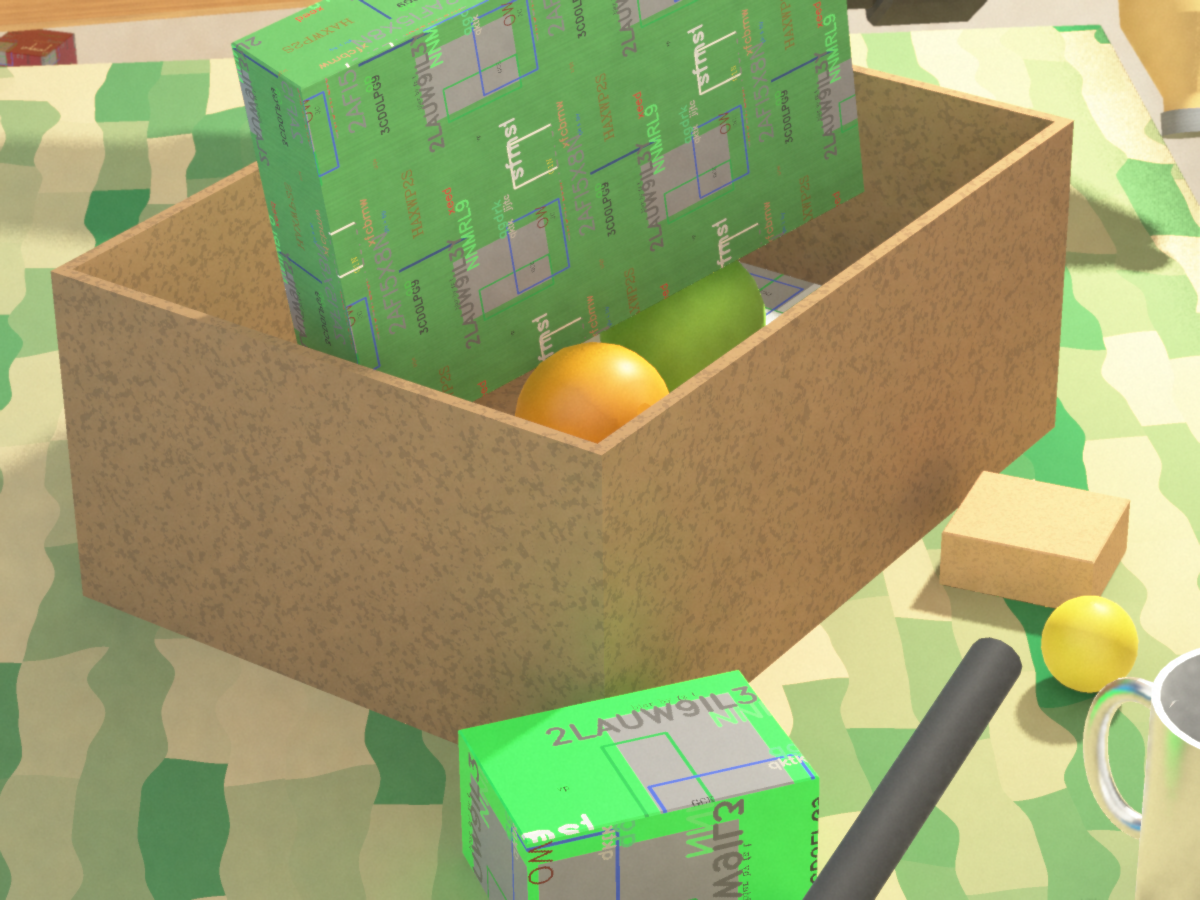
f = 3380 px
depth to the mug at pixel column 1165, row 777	1.30 m.
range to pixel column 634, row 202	1.52 m.
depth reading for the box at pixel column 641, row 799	1.33 m.
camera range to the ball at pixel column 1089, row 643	1.48 m.
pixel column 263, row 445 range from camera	1.47 m.
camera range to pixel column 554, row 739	1.37 m.
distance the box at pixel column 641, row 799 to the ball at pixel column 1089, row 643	0.25 m.
